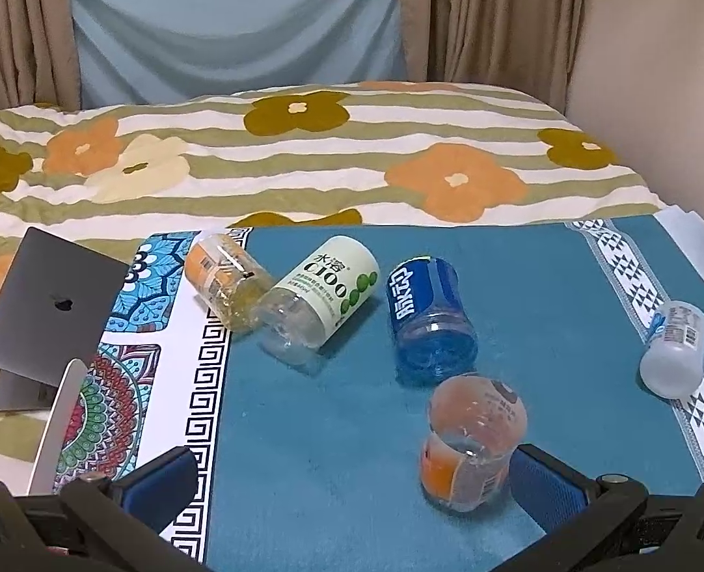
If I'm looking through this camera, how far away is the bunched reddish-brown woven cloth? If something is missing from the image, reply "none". none
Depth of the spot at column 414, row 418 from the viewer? 14.1 inches
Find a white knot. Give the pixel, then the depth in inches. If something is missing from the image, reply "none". none
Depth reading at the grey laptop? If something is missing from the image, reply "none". 24.1 inches
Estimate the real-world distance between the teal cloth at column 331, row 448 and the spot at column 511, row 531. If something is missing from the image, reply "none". 5.7 inches
